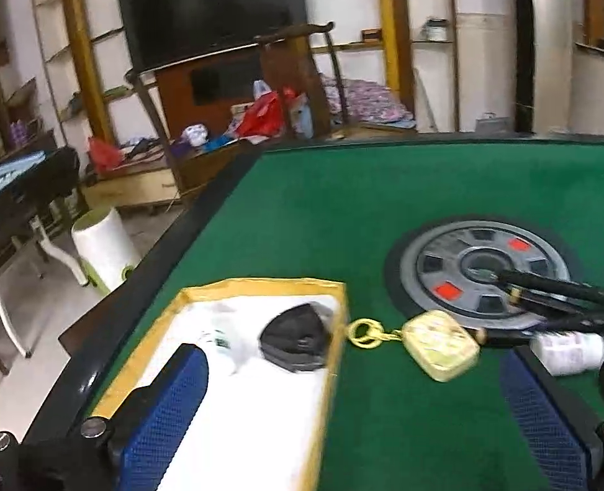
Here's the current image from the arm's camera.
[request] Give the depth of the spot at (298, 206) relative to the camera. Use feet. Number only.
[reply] 1.9
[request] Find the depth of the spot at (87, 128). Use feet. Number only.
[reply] 8.4
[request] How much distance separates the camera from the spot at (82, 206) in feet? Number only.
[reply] 8.4
